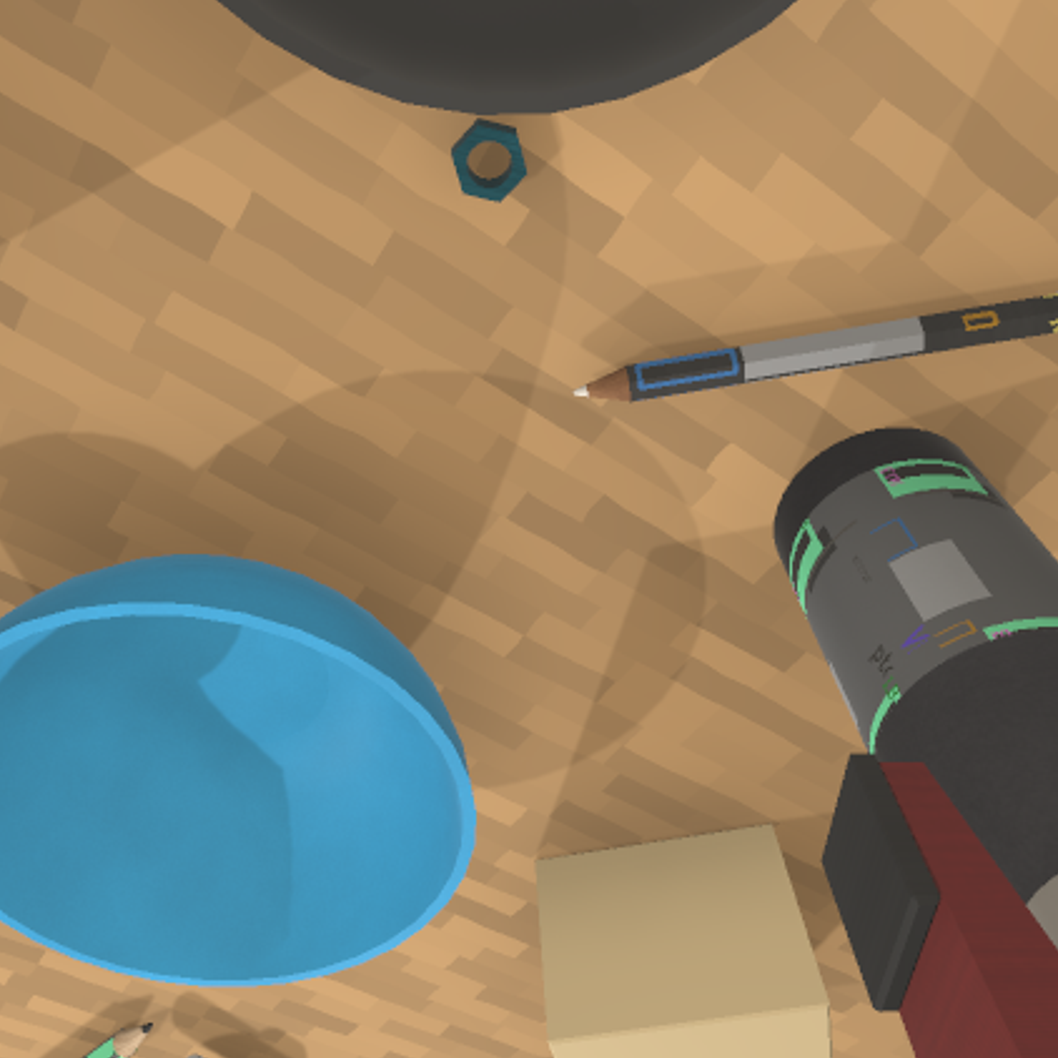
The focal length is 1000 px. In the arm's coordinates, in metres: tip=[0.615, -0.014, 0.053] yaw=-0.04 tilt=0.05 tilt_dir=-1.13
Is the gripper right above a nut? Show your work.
Nut: at (490, 186)
Where the gripper would land: (423, 296)
Gap right in the picture ~ 0.013 m
Gap up in the picture ~ 0.025 m
Picture right, in the arm's axes = (cos(yaw), sin(yaw)) = (cos(-0.04), sin(-0.04)) = (0.999, -0.040)
Picture up, in the arm's axes = (-sin(yaw), cos(yaw)) = (0.040, 0.999)
Move = gap right * picture right + gap up * picture up = 0.013 * (0.999, -0.040) + 0.025 * (0.040, 0.999) = (0.014, 0.024) m
New position = tip + move = (0.615, -0.014) + (0.014, 0.024) = (0.629, 0.010) m
Length of the move = sqrt(0.014**2 + 0.024**2) = 0.028 m
Lined up (within 0.02 m)? 0.028 >= 0.02, so no
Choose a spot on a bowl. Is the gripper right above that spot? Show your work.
Bowl: at (196, 775)
Where the gripper would land: (423, 296)
Gap right in the picture ~ -0.067 m
Gap up in the picture ~ -0.136 m
Picture right, in the arm's axes = (cos(yaw), sin(yaw)) = (cos(-0.04), sin(-0.04)) = (0.999, -0.040)
Picture up, in the arm's axes = (-sin(yaw), cos(yaw)) = (0.040, 0.999)
Move = gap right * picture right + gap up * picture up = -0.067 * (0.999, -0.040) + (-0.136) * (0.040, 0.999) = (-0.072, -0.133) m
New position = tip + move = (0.615, -0.014) + (-0.072, -0.133) = (0.543, -0.147) m
Length of the move = sqrt((-0.072)**2 + (-0.133)**2) = 0.151 m
Lined up (within 0.02 m)? 0.151 >= 0.02, so no
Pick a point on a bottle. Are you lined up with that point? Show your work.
Bottle: at (1026, 725)
Where the gripper would land: (423, 296)
Gap right in the picture ~ 0.097 m
Gap up in the picture ~ -0.036 m
Picture right, in the arm's axes = (cos(yaw), sin(yaw)) = (cos(-0.04), sin(-0.04)) = (0.999, -0.040)
Picture up, in the arm's axes = (-sin(yaw), cos(yaw)) = (0.040, 0.999)
Move = gap right * picture right + gap up * picture up = 0.097 * (0.999, -0.040) + (-0.036) * (0.040, 0.999) = (0.095, -0.040) m
New position = tip + move = (0.615, -0.014) + (0.095, -0.040) = (0.710, -0.054) m
Length of the move = sqrt(0.095**2 + (-0.040)**2) = 0.103 m
Lined up (within 0.02 m)? 0.103 >= 0.02, so no
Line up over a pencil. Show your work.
Pencil: at (863, 344)
Where the gripper would land: (423, 296)
Gap right in the picture ~ 0.091 m
Gap up in the picture ~ -0.006 m
Picture right, in the arm's axes = (cos(yaw), sin(yaw)) = (cos(-0.04), sin(-0.04)) = (0.999, -0.040)
Picture up, in the arm's axes = (-sin(yaw), cos(yaw)) = (0.040, 0.999)
Move = gap right * picture right + gap up * picture up = 0.091 * (0.999, -0.040) + (-0.006) * (0.040, 0.999) = (0.091, -0.010) m
New position = tip + move = (0.615, -0.014) + (0.091, -0.010) = (0.706, -0.024) m
Length of the move = sqrt(0.091**2 + (-0.010)**2) = 0.092 m
Lined up before the move (within 0.02 m)? 0.092 >= 0.02, so no
